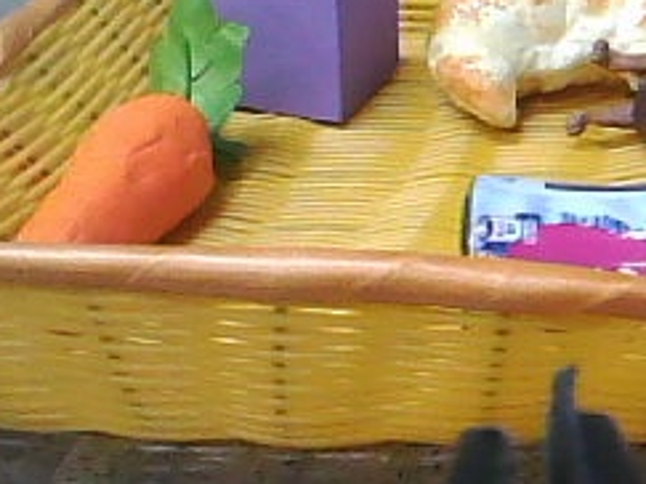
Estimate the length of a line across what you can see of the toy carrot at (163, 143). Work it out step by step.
True size ≈ 3.8 cm
Edges: (110, 109), (213, 175)
Size in pixels = sqrt((213 - 110)^2 + (175 - 109)^2) = 122 px
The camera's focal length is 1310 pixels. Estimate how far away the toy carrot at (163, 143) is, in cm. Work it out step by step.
Distance = focal length * true size / size in pixels = 1310 * 3.8 / 122 = 40.8 cm
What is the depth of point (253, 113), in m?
0.52
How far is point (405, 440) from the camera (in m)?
0.30
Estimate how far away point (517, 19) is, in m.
0.50
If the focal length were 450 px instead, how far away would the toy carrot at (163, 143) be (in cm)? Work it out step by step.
Distance = focal length * true size / size in pixels = 450 * 3.8 / 122 = 14.0 cm
